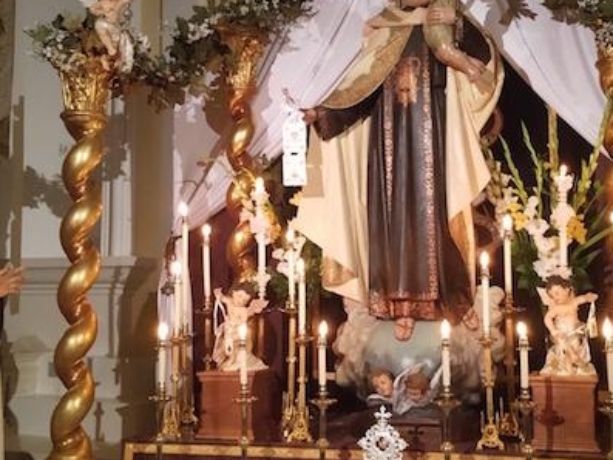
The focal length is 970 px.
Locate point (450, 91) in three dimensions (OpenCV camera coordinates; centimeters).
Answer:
(62, -60, 419)

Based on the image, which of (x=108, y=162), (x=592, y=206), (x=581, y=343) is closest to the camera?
(x=581, y=343)

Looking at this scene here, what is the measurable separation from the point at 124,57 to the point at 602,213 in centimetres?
214

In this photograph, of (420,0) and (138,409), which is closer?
(420,0)

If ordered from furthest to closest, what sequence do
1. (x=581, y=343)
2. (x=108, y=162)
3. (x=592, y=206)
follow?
(x=108, y=162) > (x=592, y=206) > (x=581, y=343)

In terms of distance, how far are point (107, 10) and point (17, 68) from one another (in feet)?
4.72

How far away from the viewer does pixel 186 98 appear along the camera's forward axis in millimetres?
4752

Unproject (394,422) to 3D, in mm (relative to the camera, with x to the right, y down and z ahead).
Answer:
(360, 784, 3971)

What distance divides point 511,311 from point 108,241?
7.02 feet

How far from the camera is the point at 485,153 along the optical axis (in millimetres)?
4266

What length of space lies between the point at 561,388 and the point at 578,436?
187mm

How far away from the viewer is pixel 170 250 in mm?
4575

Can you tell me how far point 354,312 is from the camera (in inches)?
168

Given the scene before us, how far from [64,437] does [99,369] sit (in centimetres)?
80

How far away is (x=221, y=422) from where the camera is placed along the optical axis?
407 centimetres

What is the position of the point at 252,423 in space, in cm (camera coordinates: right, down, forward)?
(-22, 81, 411)

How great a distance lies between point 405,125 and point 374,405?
1201mm

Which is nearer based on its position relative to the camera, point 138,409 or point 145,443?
point 145,443

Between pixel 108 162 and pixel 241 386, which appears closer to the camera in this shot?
pixel 241 386

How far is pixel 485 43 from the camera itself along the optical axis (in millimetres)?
4169

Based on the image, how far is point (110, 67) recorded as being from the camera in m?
4.21

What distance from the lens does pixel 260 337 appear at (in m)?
4.45

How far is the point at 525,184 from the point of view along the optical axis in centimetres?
461
